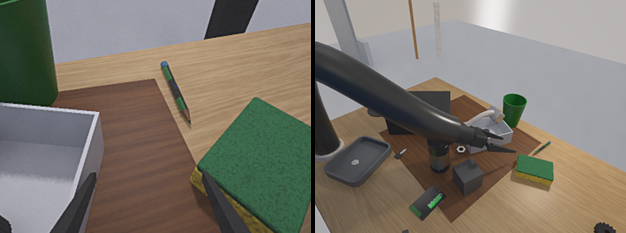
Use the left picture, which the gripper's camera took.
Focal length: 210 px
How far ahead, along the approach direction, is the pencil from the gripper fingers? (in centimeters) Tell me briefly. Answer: 11.2 centimetres.
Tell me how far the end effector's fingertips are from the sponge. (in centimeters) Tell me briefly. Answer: 8.8 centimetres from the fingertips.
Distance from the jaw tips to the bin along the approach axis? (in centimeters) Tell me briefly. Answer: About 2.8 centimetres.
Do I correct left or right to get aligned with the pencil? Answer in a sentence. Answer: That's right.
